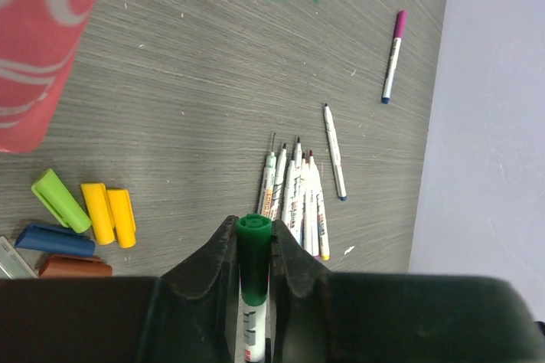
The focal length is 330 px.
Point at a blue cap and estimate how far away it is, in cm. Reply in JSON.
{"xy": [51, 239], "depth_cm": 18.9}
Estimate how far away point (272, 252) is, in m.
0.103
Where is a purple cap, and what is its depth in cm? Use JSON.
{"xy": [400, 22], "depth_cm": 49.6}
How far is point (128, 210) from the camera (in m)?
0.222
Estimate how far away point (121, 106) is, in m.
0.218
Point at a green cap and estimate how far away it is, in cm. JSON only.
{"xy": [49, 189], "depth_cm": 18.4}
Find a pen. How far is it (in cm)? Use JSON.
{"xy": [335, 156], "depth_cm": 40.7}
